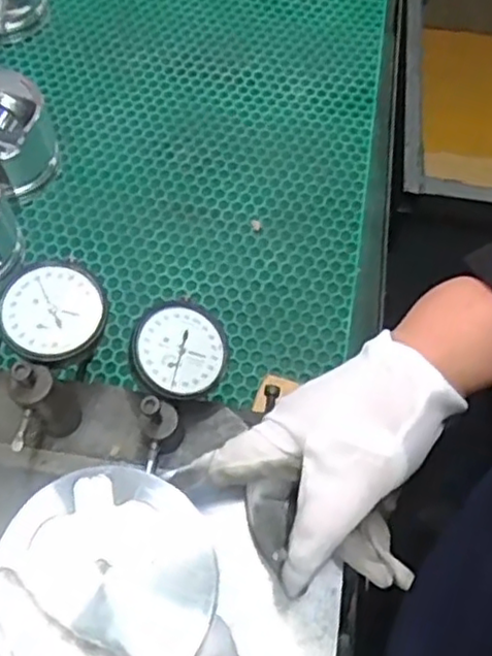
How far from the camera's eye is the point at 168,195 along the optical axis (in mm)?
648

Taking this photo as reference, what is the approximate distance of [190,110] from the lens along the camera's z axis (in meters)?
0.70

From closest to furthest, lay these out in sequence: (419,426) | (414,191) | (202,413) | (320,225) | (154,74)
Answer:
(419,426), (202,413), (320,225), (154,74), (414,191)

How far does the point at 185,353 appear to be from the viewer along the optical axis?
39.1 centimetres

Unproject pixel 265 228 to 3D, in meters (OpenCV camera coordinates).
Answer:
(0.018, -0.093, 0.640)

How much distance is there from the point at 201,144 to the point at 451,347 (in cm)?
41.7

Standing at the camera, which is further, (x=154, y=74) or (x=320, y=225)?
(x=154, y=74)

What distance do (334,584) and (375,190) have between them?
16.03 inches

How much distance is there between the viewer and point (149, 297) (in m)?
0.60

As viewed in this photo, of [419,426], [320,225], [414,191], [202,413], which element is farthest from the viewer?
[414,191]

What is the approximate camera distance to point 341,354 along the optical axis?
58.5cm

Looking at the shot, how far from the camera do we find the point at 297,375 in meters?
0.58

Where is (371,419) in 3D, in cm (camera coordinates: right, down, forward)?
(5.7, 4.1, 31.8)

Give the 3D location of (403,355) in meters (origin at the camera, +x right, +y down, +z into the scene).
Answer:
(0.075, 0.013, 0.331)

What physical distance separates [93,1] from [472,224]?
518 millimetres

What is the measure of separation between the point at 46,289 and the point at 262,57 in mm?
492

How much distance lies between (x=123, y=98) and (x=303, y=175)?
0.21 meters

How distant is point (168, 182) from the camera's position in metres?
0.66

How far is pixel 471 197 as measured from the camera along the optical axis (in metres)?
0.81

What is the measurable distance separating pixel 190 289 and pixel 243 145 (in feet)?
0.56

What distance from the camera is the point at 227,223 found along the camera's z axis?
0.64 metres

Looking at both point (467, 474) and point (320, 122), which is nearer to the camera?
point (467, 474)

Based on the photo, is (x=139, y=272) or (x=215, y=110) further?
(x=215, y=110)
